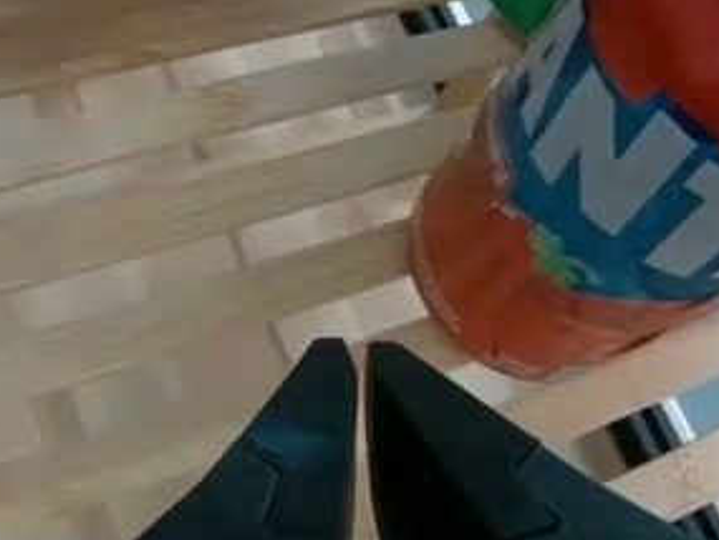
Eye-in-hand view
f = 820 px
how far away is the slats near (127, 228) from the camera in this shot
Answer: 20.2 centimetres
Where along the depth axis is the red can near (682, 175), counting from the camera?
Answer: 12.4 centimetres
What distance separates the red can near (682, 175) from the slats near (127, 228)?
Answer: 13.1 centimetres
Tell me the distance from the camera to the spot at (286, 23).
Answer: 23.7 centimetres
Taking depth into account, what's the distance between the spot at (387, 271) and the spot at (200, 417)?
Answer: 6.1 centimetres
Now find how far the spot at (177, 137) is from the spot at (508, 200).
Answer: 9.6 centimetres
Which is closer to the camera if you compare the spot at (573, 238) and the spot at (81, 410)?
Answer: the spot at (573, 238)
Seen from the camera, which is farther off, the spot at (508, 200) or the spot at (177, 137)?
Answer: the spot at (177, 137)
